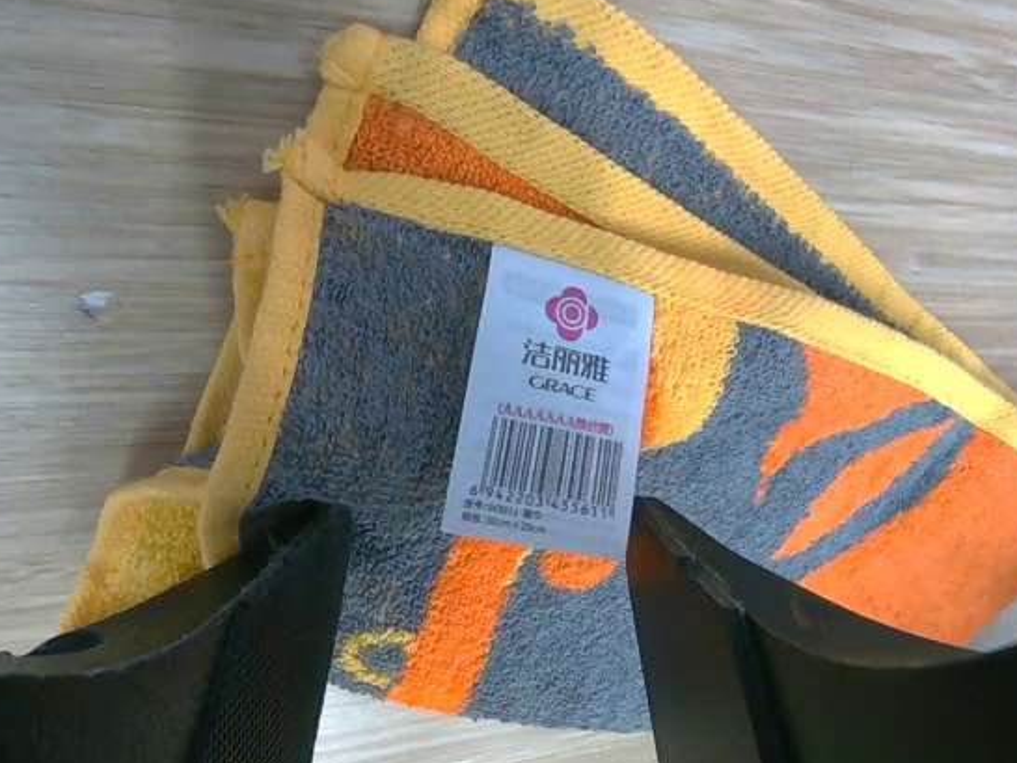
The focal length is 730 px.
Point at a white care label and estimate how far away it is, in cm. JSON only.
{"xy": [546, 458], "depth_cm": 13.4}
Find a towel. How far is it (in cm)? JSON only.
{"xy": [827, 430], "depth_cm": 17.3}
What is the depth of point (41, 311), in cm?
11.7
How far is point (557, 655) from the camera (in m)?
0.17
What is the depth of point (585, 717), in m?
0.19
